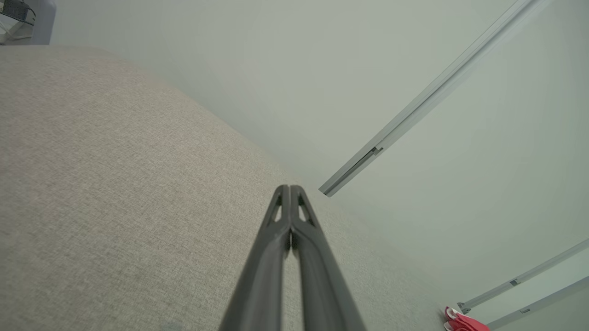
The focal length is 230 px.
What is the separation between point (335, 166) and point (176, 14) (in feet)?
2.060

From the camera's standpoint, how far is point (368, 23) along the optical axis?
1.885ft

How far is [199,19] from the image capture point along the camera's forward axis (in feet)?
1.919

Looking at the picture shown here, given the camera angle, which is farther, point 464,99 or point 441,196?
point 441,196

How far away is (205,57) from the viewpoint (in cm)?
62.8

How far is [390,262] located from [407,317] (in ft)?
0.371

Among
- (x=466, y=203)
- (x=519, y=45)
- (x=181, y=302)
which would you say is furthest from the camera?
(x=466, y=203)

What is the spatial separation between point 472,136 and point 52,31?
1.293 metres

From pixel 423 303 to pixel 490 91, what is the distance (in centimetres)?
60.9

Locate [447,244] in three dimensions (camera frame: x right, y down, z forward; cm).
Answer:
(58.0, 31.6, 83.3)

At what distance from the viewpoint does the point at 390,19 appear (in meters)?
0.567

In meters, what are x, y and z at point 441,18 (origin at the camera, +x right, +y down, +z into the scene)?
(0.374, -0.358, 0.549)

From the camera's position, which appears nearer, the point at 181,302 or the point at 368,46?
the point at 181,302

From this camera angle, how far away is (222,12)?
575mm

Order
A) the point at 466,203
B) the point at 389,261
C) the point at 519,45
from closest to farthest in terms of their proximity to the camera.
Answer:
the point at 389,261
the point at 519,45
the point at 466,203

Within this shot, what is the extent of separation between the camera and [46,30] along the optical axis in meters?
0.608

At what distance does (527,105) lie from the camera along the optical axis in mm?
634

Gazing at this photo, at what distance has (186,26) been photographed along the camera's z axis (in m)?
0.595

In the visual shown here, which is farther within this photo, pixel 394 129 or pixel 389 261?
pixel 394 129

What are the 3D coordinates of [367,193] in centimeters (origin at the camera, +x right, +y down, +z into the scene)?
(25.5, 11.1, 76.8)

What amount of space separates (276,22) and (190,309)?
0.630 meters

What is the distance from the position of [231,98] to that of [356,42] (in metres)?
0.380

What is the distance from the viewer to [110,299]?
13.6 cm
